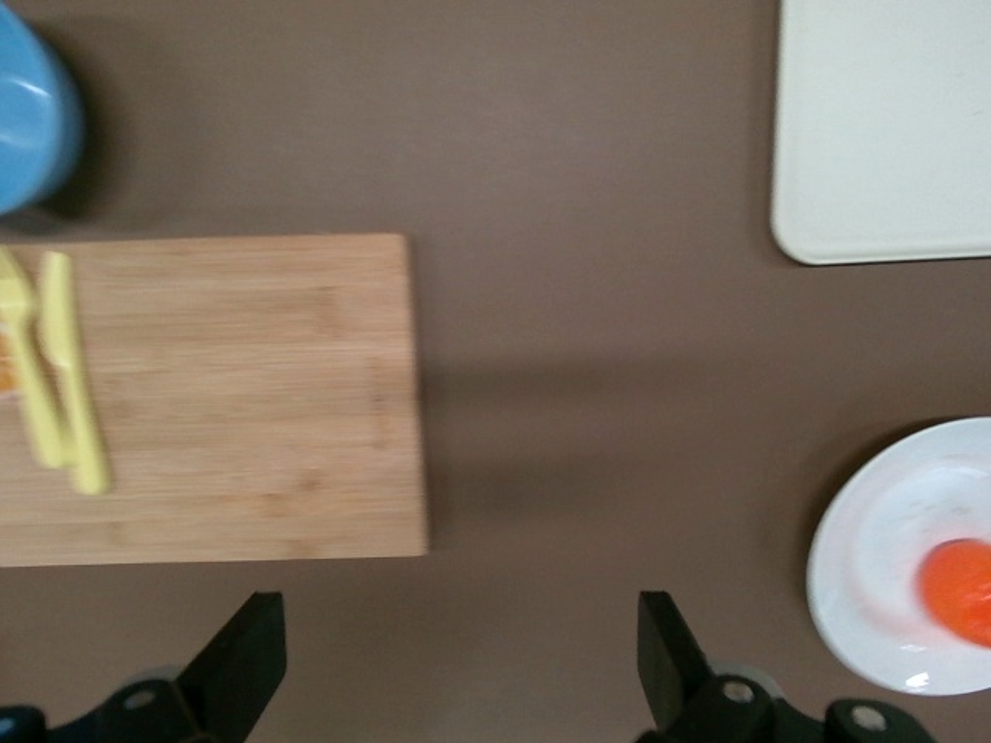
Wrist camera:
1. How much should the hand move in the plane at right angles to the fingers to point right at the wooden cutting board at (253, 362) (cm)? Reply in plain English.
Translate 16.2 cm to the left and 5.0 cm up.
2. For alignment with the round plain white plate at (920, 496), what lateral step should the arm take (cm)? Reply in plain English.
That's 32.8 cm to the right.
3. Is the round plain white plate at (920, 496) still farther away than 46 cm along the line the tool tip is pointing?
no
4. How much approach distance remains between the fingertips and the wooden cutting board (cm)? Reply in plain English.
25.7 cm more.
